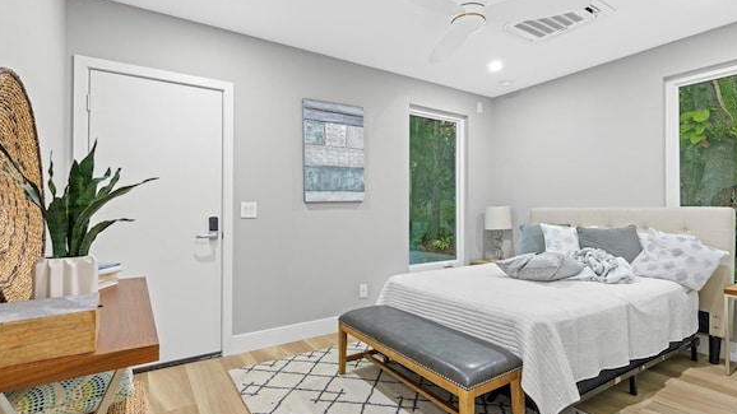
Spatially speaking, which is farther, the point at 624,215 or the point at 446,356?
the point at 624,215

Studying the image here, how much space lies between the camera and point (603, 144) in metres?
3.69

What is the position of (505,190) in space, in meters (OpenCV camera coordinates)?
(1.69, -0.20, 4.69)

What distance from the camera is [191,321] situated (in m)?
2.95

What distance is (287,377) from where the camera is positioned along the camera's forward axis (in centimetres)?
263

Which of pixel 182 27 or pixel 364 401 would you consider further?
pixel 182 27

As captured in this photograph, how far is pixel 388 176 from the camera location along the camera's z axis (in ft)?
13.1

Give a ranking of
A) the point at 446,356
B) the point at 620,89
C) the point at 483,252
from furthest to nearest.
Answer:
the point at 483,252
the point at 620,89
the point at 446,356

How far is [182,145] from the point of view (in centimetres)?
293

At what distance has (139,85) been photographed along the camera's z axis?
2.79m

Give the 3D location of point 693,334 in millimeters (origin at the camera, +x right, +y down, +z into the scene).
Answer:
(2320, 911, 2656)

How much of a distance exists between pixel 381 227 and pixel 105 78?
8.25 ft

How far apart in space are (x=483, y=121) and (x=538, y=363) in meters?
3.58

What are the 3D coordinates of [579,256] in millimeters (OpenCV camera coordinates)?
(1623, 382, 2902)

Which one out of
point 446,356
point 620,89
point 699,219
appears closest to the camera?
point 446,356

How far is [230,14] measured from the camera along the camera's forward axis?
9.40 ft

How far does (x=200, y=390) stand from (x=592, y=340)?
2.34m

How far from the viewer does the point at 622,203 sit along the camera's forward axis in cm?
352

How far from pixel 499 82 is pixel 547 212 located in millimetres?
1512

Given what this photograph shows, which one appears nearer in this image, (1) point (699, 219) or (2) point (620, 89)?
(1) point (699, 219)

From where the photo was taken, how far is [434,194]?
450cm

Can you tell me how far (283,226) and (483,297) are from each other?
1834 millimetres

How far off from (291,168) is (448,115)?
2102 mm
